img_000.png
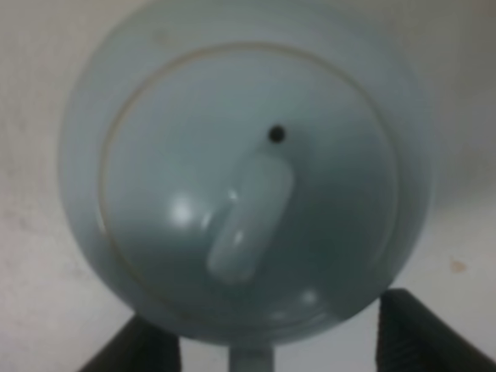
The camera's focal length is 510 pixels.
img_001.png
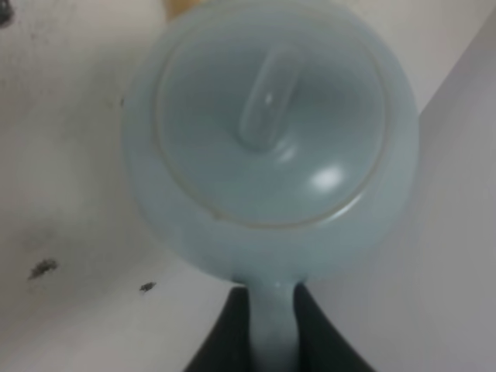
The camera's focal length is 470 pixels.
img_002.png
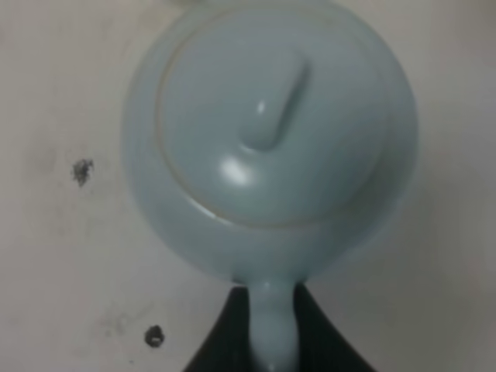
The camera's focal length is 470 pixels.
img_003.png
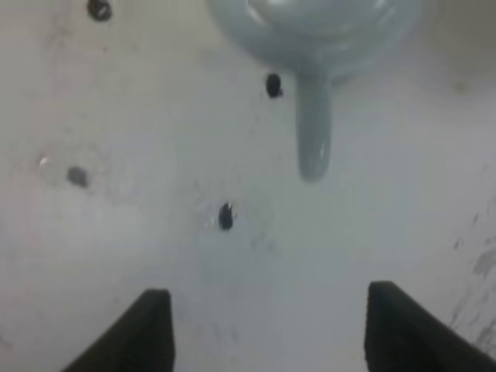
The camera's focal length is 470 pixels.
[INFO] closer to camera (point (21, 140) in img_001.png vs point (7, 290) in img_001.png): point (21, 140) in img_001.png
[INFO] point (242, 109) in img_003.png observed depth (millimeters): 213
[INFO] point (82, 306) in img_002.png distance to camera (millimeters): 224
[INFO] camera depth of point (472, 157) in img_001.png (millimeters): 432
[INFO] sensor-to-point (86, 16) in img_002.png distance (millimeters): 222
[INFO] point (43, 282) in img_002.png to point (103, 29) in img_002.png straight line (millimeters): 122
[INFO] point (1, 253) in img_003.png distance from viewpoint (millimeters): 238
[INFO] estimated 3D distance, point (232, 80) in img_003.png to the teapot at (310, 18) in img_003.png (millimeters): 42
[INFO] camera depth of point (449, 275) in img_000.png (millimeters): 179
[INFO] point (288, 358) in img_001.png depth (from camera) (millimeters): 97
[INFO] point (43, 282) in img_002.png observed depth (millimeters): 221
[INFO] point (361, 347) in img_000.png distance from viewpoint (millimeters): 185
